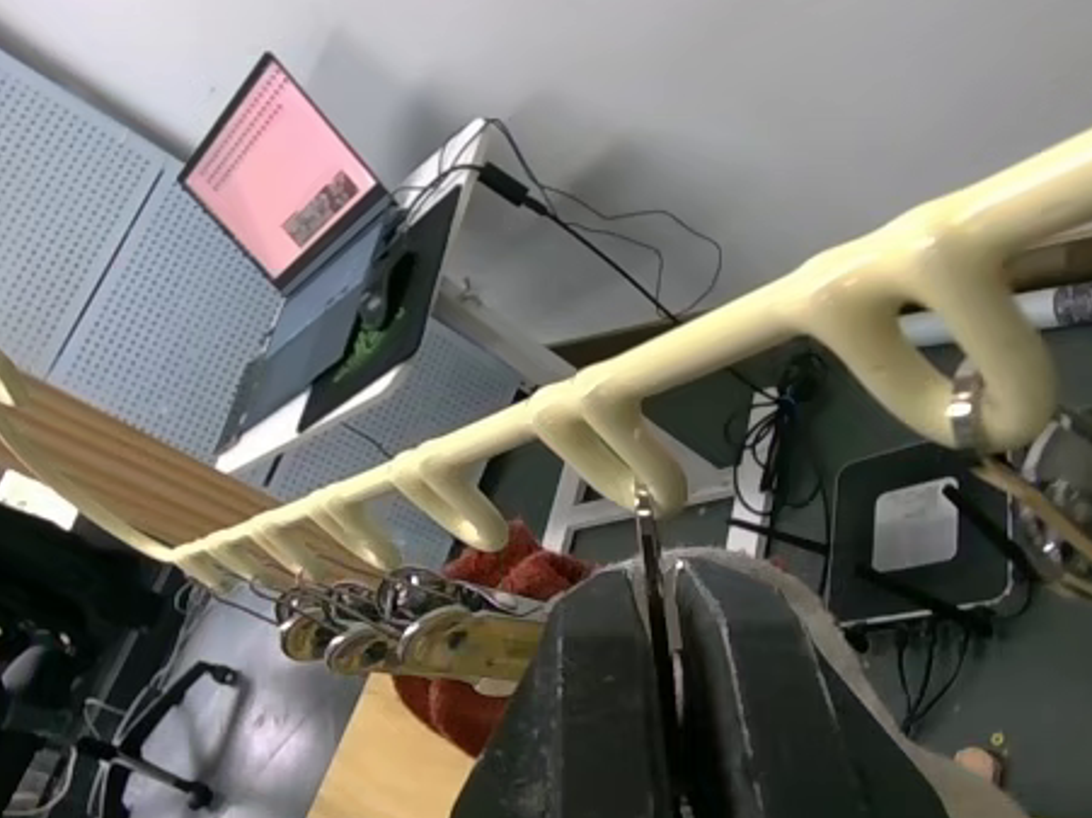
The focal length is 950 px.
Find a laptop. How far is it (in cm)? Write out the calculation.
Position in the image: (277, 175)
Opposite edges: (269, 53), (316, 379)
Size in the image = √((316 - 269)² + (379 - 53)²) = 329 px
True size ≈ 41.8 cm
Distance from the camera = focal length · true size / size in the image = 950 · 41.8 / 329 = 120.7 cm
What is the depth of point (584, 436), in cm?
10.6
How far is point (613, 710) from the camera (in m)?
0.069
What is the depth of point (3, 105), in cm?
152.0
